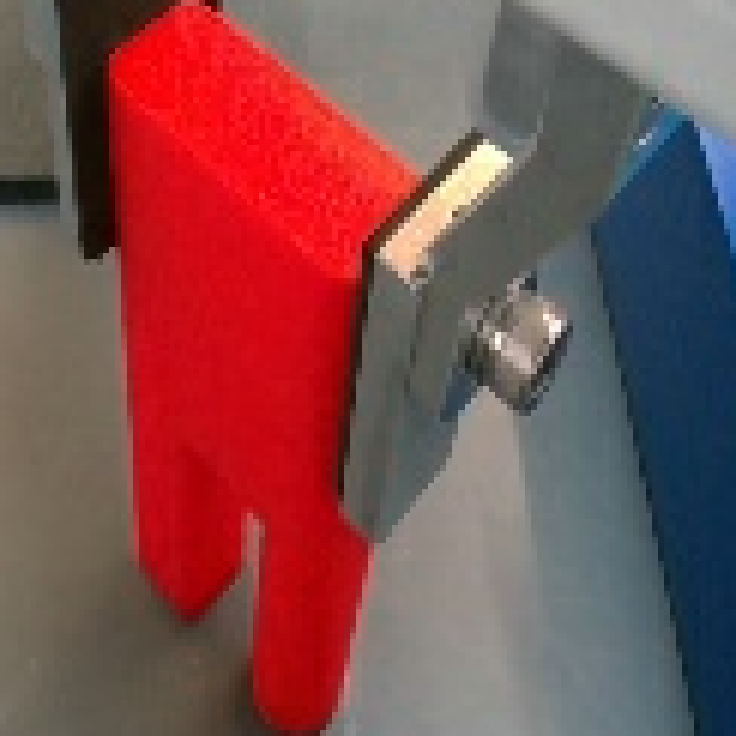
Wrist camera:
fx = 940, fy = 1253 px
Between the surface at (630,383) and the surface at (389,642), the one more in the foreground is the surface at (389,642).
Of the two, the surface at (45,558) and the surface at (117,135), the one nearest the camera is the surface at (117,135).
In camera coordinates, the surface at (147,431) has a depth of 18.4 centimetres.
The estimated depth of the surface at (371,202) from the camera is 13.5 centimetres.
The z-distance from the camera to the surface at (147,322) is 16.6 centimetres.
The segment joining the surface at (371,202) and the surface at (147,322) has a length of 5.1 centimetres.
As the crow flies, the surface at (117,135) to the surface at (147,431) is 5.1 centimetres.
